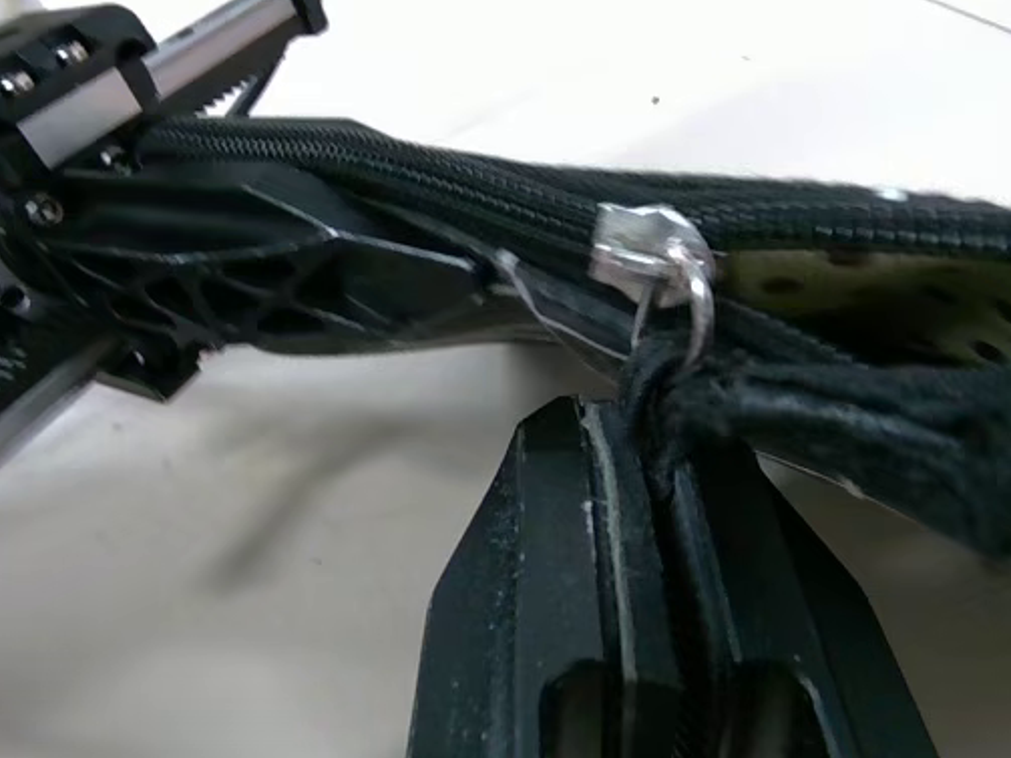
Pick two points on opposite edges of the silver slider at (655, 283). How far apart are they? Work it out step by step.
True size: about 1.1 cm
Opposite edges: (597, 281), (711, 285)
Size in pixels = sqrt((711 - 597)^2 + (285 - 281)^2) = 114 px
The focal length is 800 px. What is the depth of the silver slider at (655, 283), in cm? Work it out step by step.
Distance from the camera = focal length * true size / size in pixels = 800 * 1.1 / 114 = 7.7 cm
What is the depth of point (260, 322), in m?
0.12
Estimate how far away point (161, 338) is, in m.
0.14
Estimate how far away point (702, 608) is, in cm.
6.2
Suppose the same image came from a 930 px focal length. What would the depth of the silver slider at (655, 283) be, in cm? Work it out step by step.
Distance from the camera = focal length * true size / size in pixels = 930 * 1.1 / 114 = 9.0 cm
